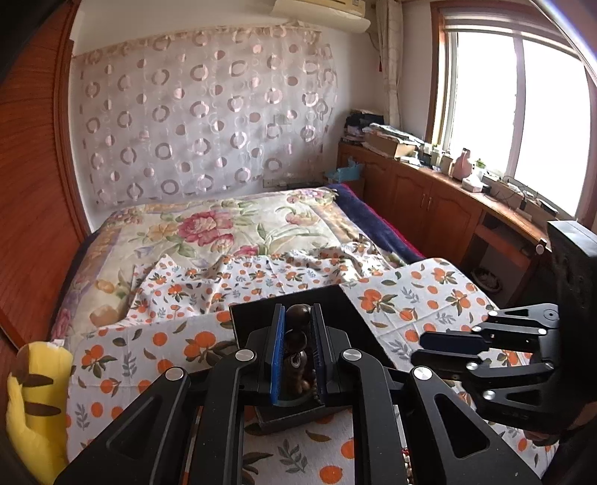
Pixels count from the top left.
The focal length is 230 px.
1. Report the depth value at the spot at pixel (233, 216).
1080 millimeters
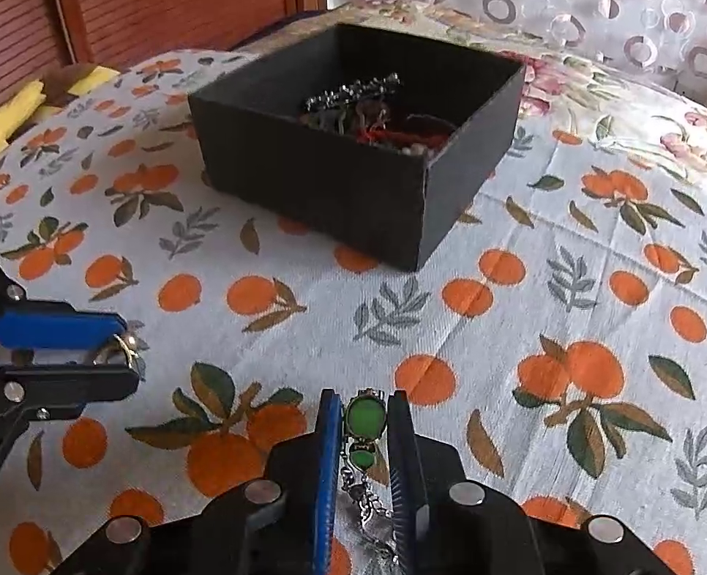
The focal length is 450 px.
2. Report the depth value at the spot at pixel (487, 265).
192 millimeters
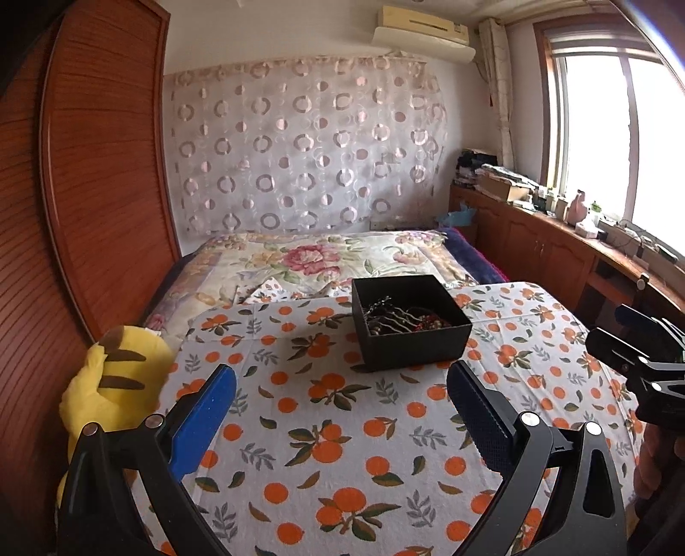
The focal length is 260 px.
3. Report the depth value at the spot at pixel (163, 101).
1355 millimeters
